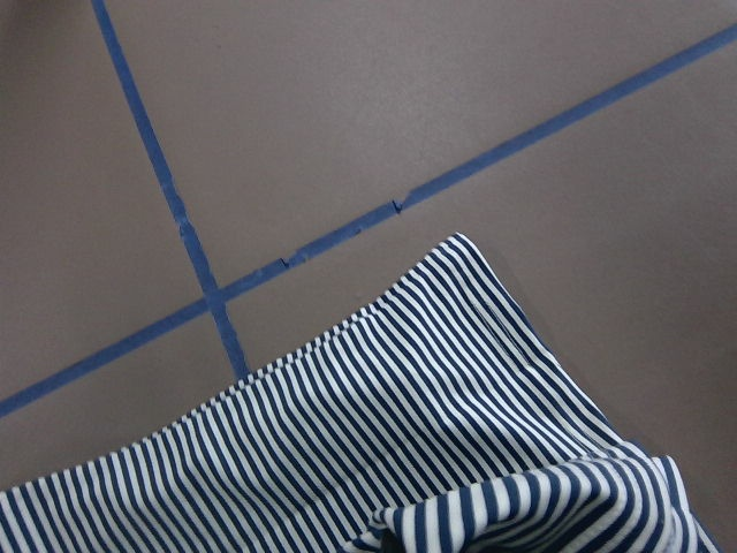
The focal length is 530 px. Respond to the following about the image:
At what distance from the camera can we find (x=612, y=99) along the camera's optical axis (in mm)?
336

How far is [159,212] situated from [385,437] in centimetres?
20.9

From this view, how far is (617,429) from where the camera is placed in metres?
0.267

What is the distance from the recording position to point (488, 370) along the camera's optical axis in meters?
0.281

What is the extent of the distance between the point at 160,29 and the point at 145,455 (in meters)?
0.318

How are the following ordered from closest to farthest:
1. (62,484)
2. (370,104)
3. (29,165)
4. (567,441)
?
(567,441) → (62,484) → (370,104) → (29,165)

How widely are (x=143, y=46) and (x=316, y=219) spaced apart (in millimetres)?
214

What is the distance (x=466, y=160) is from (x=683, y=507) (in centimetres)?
21.7

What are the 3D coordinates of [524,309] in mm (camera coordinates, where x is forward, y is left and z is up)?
(295, -86, -19)

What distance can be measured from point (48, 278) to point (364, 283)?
0.687 feet

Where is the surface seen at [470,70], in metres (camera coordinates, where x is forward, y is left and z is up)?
(0.359, -0.068, 0.138)

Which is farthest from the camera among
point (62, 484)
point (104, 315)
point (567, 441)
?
point (104, 315)

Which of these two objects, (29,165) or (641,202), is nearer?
(641,202)

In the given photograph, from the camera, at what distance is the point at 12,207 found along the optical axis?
0.373 m

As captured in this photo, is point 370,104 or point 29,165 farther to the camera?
point 29,165

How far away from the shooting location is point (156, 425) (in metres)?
0.302

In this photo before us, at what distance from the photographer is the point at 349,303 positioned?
12.28 inches

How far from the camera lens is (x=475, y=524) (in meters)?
0.220

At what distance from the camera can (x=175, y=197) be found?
0.357 metres

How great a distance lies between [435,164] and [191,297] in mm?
174

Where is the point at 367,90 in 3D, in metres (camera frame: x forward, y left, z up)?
(0.366, 0.001, 0.127)

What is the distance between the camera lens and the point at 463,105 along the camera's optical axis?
1.148 feet

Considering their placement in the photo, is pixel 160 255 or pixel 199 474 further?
pixel 160 255
